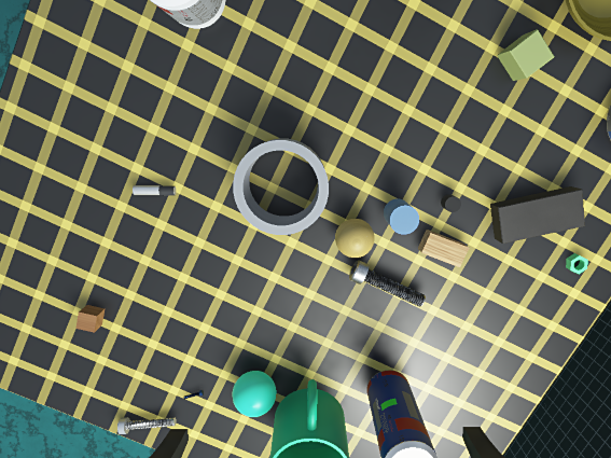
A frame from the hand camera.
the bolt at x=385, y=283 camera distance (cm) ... 50
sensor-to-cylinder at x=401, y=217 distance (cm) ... 46
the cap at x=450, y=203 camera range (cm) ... 48
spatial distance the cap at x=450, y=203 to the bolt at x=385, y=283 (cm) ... 11
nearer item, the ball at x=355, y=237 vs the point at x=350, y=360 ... ball at x=355, y=237
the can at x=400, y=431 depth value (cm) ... 44
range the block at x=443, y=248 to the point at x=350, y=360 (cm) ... 18
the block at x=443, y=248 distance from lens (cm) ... 49
